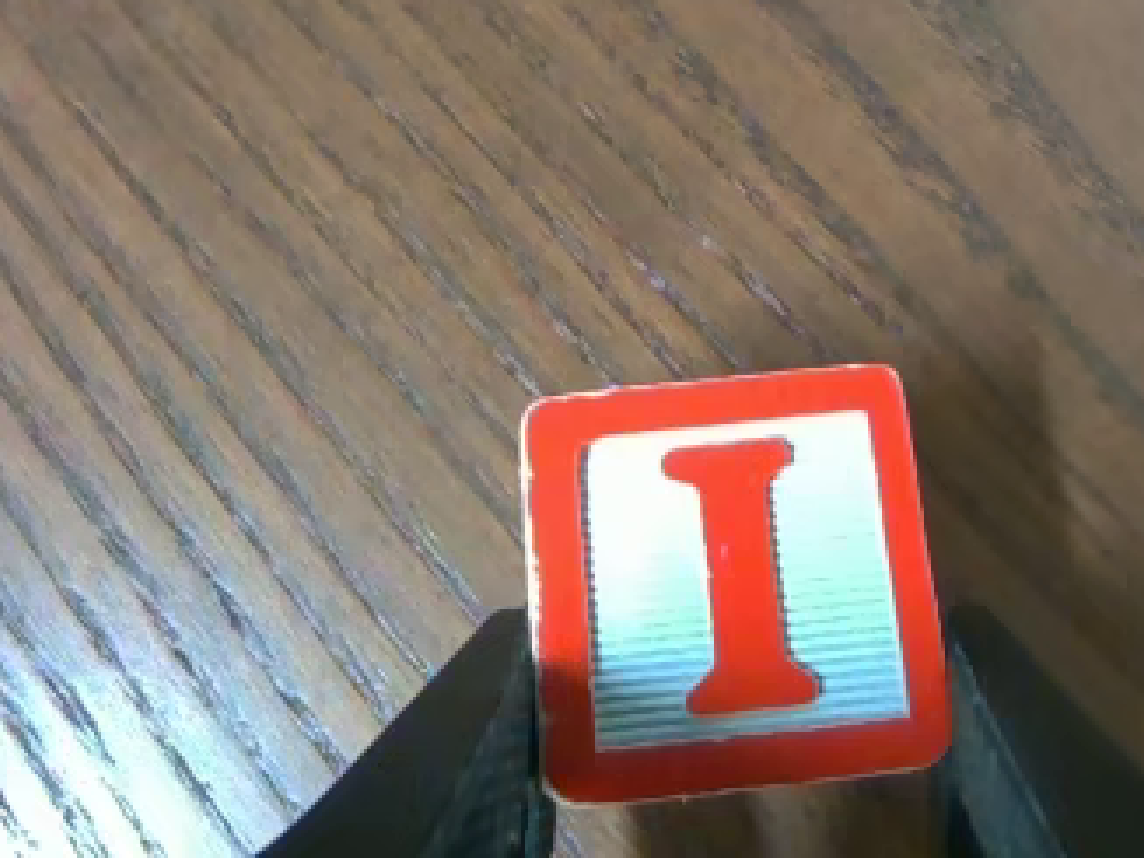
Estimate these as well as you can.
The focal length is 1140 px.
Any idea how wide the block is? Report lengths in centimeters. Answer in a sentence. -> I'd say 3.0 cm.
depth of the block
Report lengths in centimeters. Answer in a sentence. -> I'd say 8.5 cm.
